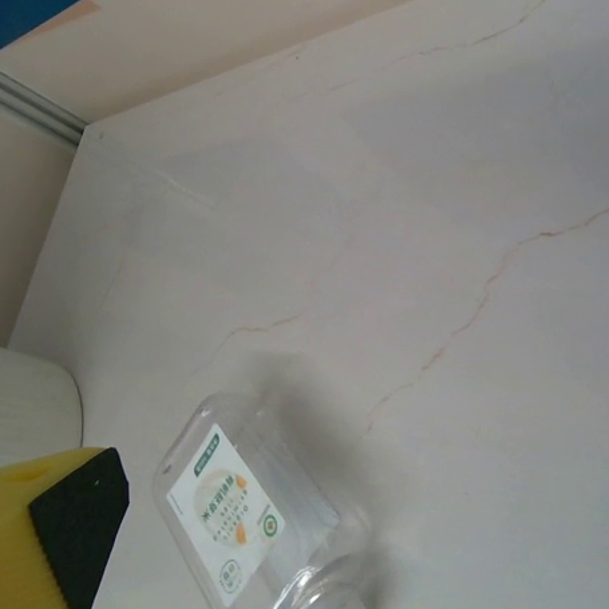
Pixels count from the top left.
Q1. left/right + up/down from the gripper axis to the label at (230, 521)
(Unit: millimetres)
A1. It's 86 mm to the left and 185 mm down.

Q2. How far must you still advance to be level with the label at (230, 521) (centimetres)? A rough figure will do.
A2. 14 cm along the approach axis.

